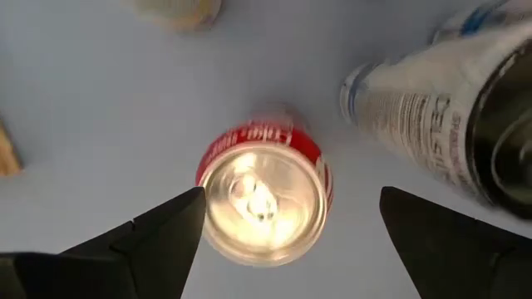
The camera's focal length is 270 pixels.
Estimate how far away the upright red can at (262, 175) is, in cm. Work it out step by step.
Actual size ≈ 5.8 cm
Endpoints: (253, 120), (277, 265)
Apparent size = √((277 − 253)² + (265 − 120)²) = 147 px
Depth = focal length × actual size / apparent size = 270 × 5.8 / 147 = 10.7 cm
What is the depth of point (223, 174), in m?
0.10
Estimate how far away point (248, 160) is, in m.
0.10
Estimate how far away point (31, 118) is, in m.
0.22
